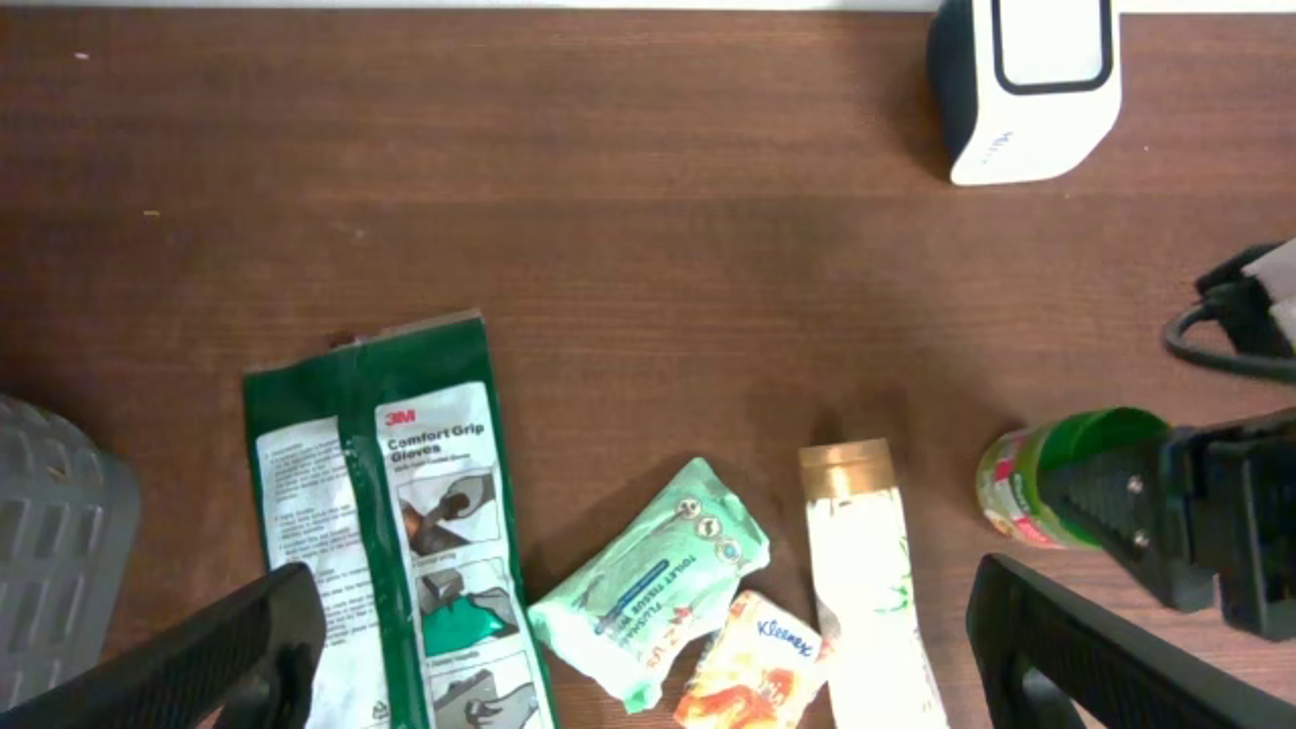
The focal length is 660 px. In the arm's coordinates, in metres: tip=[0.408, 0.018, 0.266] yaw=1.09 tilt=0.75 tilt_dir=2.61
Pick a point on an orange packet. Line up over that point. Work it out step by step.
Orange packet: pixel (758, 677)
Spot straight below the gripper: (625, 572)
Gap right in the image ≈ 0.067 m
Gap up in the image ≈ -0.050 m
Image right, in the arm's axes = (cos(yaw), sin(yaw)) = (cos(1.09), sin(1.09)) = (0.462, 0.887)
Image up, in the arm's axes = (-sin(yaw), cos(yaw)) = (-0.887, 0.462)
Move = gap right · image right + gap up · image up = 0.067 · (0.462, 0.887) + (-0.050) · (-0.887, 0.462) = (0.075, 0.036) m
Target = tip + move = (0.408, 0.018) + (0.075, 0.036) = (0.483, 0.054) m
Length of the move = √(0.075² + 0.036²) = 0.083 m
Lined up before moving (within 0.02 m)? 0.083 ≥ 0.02, so no
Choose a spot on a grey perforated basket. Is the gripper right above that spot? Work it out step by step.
Grey perforated basket: pixel (69, 493)
Spot straight below the gripper: (625, 572)
Gap right in the image ≈ -0.256 m
Gap up in the image ≈ 0.032 m
Image right, in the arm's axes = (cos(yaw), sin(yaw)) = (cos(1.09), sin(1.09)) = (0.462, 0.887)
Image up, in the arm's axes = (-sin(yaw), cos(yaw)) = (-0.887, 0.462)
Move = gap right · image right + gap up · image up = -0.256 · (0.462, 0.887) + 0.032 · (-0.887, 0.462) = (-0.147, -0.212) m
Target = tip + move = (0.408, 0.018) + (-0.147, -0.212) = (0.261, -0.194) m
Length of the move = √((-0.147)² + (-0.212)²) = 0.258 m
Lined up (within 0.02 m)? 0.258 ≥ 0.02, so no
